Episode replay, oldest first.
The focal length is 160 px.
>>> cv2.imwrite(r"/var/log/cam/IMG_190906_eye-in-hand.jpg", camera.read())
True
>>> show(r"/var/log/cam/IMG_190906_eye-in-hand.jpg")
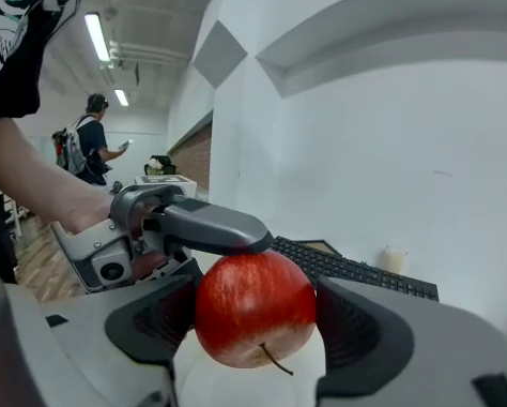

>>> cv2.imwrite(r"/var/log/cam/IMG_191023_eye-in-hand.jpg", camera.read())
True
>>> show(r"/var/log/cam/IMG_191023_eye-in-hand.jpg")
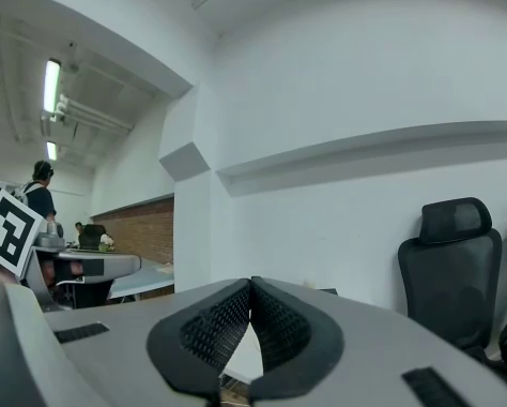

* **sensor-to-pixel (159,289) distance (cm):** 165.0
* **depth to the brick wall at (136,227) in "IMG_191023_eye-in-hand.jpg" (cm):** 208.5
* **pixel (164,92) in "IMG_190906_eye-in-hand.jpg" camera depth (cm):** 376.4
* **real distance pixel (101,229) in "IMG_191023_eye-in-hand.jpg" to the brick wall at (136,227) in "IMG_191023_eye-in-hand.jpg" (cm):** 83.8
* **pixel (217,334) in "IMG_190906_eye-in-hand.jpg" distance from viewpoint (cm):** 6.4
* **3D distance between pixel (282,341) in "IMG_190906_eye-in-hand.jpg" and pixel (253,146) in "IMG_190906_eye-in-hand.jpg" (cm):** 65.9
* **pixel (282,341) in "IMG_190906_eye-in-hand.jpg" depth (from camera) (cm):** 6.7
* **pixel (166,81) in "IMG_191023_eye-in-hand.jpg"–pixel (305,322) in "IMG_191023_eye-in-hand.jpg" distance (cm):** 152.6
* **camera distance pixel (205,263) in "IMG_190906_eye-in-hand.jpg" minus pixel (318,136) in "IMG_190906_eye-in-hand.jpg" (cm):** -14.3
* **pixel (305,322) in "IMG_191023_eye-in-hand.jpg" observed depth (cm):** 6.2
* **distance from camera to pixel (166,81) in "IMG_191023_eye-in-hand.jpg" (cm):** 97.8
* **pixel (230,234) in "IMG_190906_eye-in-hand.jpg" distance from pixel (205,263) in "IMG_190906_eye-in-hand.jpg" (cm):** 34.7
